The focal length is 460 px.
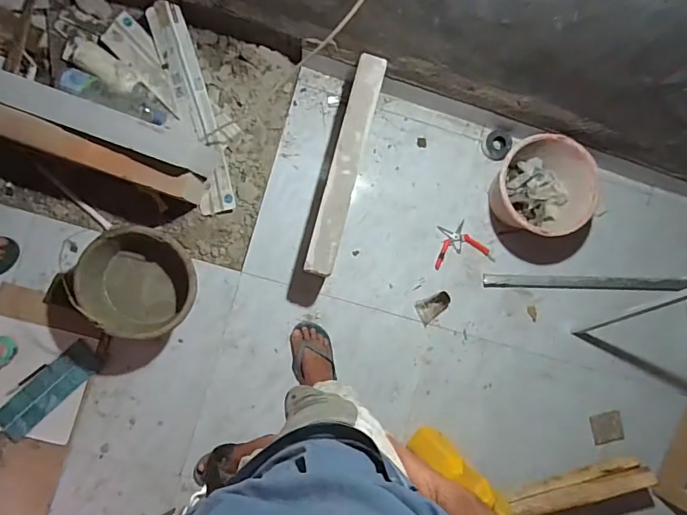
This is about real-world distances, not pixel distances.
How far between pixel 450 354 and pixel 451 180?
56.0 centimetres

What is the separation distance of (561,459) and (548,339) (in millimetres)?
384

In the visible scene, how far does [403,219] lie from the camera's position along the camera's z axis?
1444 mm

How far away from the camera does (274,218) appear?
4.591ft

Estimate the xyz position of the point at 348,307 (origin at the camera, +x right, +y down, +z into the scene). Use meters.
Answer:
(0.014, 0.152, 1.399)

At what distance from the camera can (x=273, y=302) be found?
4.487 feet

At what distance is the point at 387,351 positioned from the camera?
4.622 feet

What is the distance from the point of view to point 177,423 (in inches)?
51.52

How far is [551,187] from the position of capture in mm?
1412

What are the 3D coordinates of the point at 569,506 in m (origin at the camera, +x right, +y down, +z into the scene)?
(0.647, 0.713, 1.313)

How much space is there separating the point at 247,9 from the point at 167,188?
1.769 feet

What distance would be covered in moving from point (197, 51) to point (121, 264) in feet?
2.333

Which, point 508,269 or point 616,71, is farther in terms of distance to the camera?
point 508,269

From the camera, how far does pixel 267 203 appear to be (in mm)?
1404

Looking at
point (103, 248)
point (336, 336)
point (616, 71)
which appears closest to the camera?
point (616, 71)

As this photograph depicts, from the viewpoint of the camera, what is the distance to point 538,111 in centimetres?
132.1

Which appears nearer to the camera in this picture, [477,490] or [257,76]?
[477,490]

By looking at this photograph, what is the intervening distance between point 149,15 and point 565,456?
1.870 m

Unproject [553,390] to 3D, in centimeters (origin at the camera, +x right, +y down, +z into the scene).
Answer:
(67.5, 42.5, 147.3)

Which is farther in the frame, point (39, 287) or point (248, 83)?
point (248, 83)

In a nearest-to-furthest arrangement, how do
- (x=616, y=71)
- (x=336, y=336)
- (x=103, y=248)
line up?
1. (x=616, y=71)
2. (x=103, y=248)
3. (x=336, y=336)

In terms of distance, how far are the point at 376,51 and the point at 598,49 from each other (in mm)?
543

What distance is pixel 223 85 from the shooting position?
1.447 metres
